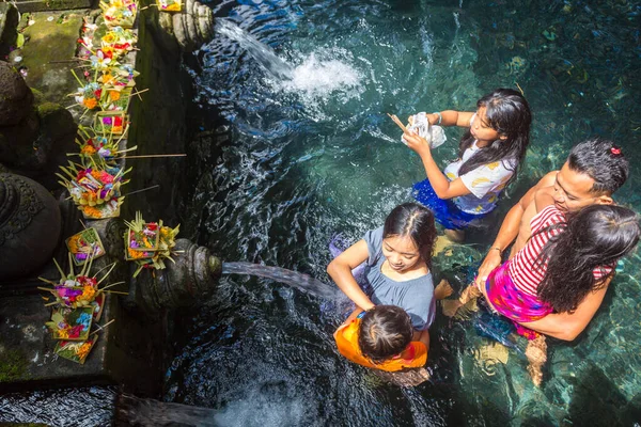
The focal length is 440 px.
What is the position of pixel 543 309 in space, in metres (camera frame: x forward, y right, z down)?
(2.87, 1.46, 0.63)

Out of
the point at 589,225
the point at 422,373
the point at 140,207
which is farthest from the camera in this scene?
the point at 140,207

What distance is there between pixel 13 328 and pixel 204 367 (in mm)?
1359

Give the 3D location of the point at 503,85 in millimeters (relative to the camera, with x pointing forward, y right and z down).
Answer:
(5242, 2198, -1532)

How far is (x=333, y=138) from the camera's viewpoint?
4.83m

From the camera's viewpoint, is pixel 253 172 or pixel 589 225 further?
pixel 253 172

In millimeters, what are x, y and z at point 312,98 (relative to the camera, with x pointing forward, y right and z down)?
(5070, -93, -1333)

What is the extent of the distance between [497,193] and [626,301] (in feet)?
5.25

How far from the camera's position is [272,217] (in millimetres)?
4293

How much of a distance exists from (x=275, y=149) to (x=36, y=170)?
225 cm

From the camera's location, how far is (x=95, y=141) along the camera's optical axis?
3371 mm

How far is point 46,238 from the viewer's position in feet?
8.95

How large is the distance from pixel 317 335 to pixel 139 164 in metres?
2.05

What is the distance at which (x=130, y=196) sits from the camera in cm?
343

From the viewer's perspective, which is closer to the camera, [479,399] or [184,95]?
[479,399]

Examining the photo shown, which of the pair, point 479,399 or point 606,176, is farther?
point 479,399

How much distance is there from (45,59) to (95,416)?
119 inches

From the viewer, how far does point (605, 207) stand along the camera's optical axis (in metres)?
2.32

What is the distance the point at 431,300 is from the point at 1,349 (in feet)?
8.71

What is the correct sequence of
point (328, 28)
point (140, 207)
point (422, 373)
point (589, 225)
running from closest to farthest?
point (589, 225)
point (422, 373)
point (140, 207)
point (328, 28)

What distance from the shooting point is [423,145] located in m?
3.21

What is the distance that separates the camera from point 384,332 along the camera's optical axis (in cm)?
238

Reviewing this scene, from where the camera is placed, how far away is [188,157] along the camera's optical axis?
15.4 ft
